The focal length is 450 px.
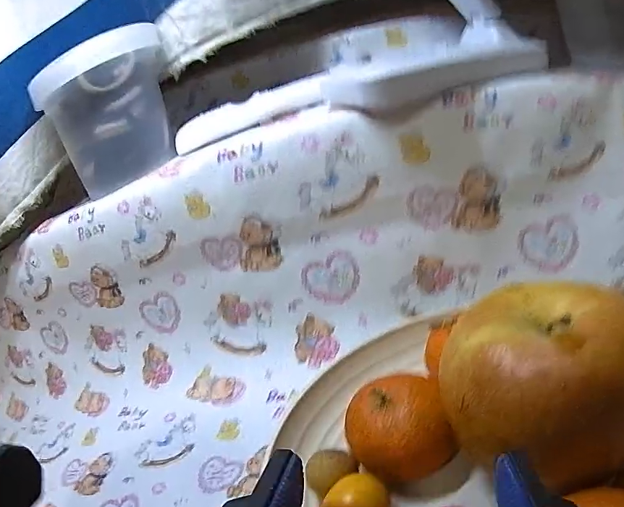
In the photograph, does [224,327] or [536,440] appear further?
[224,327]

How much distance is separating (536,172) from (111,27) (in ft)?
1.112

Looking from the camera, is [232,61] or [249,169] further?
[232,61]

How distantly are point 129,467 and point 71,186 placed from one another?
23.4cm

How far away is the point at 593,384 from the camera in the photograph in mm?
105

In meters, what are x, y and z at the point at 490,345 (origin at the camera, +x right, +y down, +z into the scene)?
(0.057, 0.029, 0.132)

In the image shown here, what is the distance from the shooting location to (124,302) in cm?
31.8

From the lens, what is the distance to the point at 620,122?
20.0cm

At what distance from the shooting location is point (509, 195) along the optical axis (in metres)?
0.231

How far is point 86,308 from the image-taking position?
0.329 m

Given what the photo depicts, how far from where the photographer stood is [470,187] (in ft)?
0.774

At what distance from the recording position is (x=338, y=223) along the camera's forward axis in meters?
0.261

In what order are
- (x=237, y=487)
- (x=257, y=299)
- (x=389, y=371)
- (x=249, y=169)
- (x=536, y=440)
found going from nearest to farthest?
(x=536, y=440), (x=237, y=487), (x=389, y=371), (x=249, y=169), (x=257, y=299)

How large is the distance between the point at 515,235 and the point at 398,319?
0.088 meters

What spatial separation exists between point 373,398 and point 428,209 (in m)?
0.117

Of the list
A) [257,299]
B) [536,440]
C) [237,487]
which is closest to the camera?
[536,440]

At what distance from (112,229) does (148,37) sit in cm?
13.8

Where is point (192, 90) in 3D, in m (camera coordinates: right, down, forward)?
(-0.109, -0.146, 0.369)

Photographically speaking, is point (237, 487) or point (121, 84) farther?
point (121, 84)

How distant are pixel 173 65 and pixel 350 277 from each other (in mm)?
207

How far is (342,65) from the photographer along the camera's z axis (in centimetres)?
33.0

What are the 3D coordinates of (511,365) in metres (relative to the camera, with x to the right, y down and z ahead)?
(0.061, 0.033, 0.123)

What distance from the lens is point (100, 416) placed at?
0.312 meters
